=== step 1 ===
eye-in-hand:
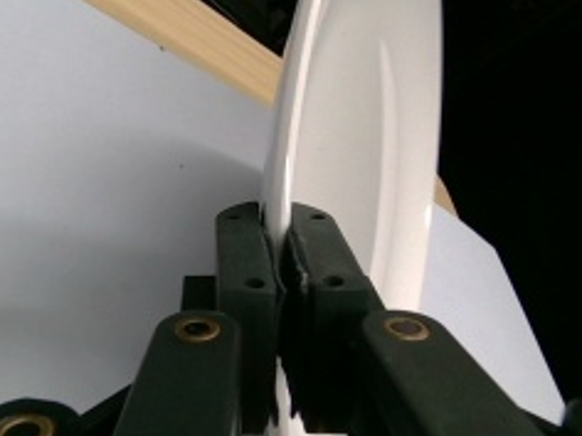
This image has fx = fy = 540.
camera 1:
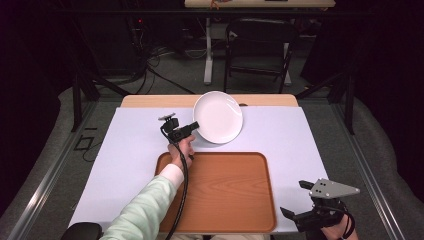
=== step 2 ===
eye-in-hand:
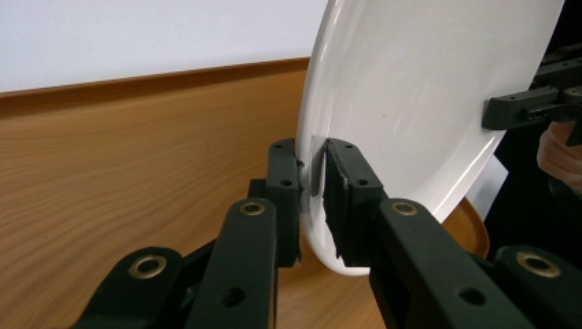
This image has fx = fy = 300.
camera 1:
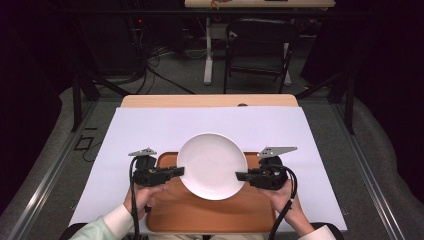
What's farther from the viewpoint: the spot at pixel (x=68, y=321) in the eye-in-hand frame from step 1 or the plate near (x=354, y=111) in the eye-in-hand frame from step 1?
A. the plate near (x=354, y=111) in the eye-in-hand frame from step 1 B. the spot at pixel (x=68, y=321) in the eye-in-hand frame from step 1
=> A.
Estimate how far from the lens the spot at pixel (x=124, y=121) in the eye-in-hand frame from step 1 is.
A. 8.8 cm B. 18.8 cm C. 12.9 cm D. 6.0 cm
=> B.
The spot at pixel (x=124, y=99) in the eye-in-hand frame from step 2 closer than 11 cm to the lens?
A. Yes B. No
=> B.
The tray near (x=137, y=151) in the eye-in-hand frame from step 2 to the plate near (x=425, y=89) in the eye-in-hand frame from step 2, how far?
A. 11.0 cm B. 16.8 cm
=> B.
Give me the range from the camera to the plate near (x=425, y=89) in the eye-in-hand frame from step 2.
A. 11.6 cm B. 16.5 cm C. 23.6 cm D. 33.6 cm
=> B.
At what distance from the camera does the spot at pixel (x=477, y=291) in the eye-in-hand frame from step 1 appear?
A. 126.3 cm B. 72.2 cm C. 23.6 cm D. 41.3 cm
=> D.
